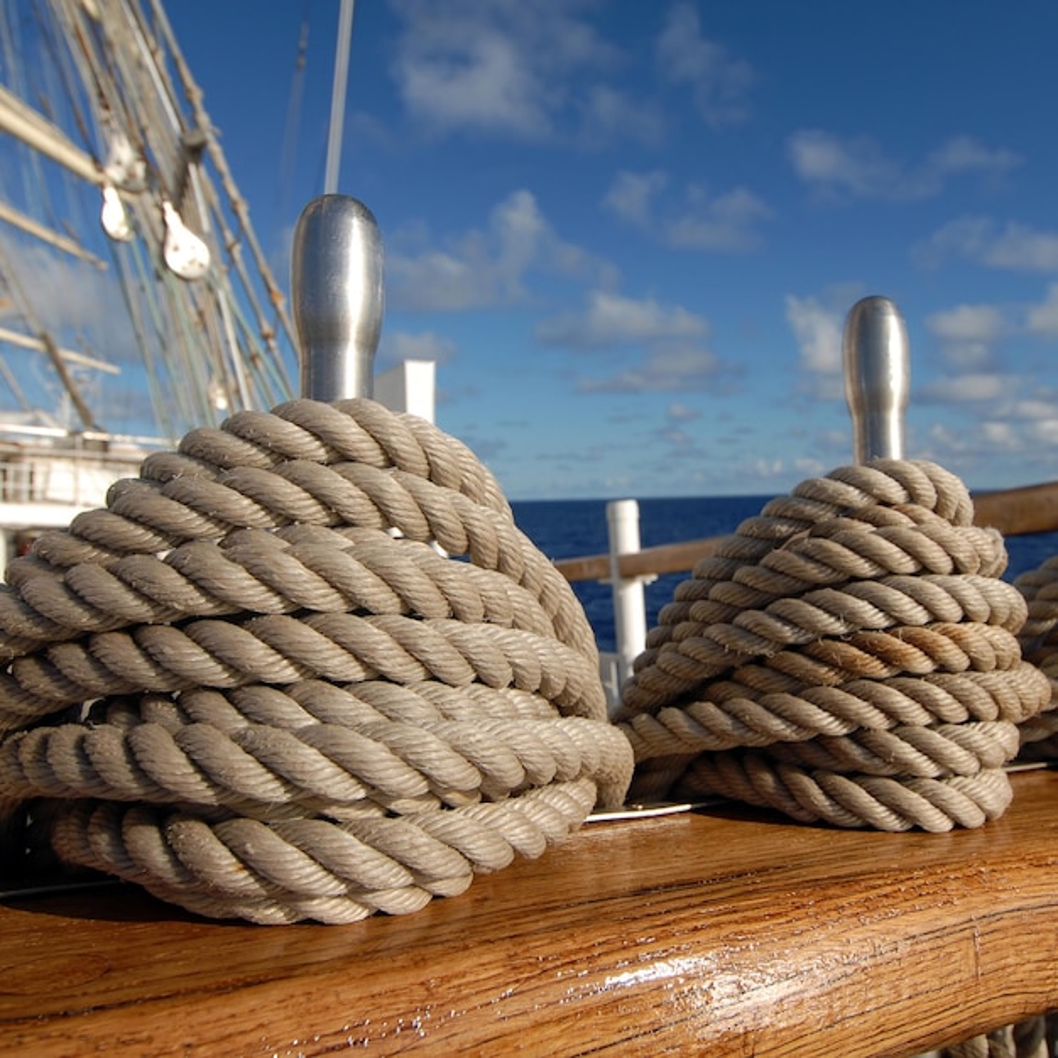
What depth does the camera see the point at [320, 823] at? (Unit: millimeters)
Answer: 765
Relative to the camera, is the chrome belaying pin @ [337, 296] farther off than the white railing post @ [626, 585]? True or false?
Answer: false
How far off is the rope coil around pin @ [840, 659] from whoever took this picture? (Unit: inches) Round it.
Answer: 37
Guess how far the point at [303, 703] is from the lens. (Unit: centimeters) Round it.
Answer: 77
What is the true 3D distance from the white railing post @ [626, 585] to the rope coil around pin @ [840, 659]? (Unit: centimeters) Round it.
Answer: 190
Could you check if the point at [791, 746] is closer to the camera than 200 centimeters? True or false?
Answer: true
